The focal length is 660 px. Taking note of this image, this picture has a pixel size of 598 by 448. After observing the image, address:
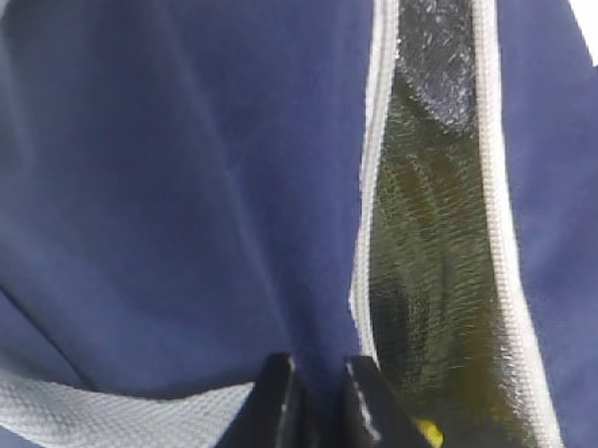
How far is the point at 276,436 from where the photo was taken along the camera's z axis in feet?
0.287

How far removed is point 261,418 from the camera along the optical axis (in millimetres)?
92

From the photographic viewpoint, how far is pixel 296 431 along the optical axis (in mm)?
95

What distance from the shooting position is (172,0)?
12.3 centimetres

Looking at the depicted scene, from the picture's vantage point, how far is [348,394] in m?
0.099

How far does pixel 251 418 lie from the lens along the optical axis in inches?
3.64

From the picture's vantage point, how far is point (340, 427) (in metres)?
0.097

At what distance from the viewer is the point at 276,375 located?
106 millimetres
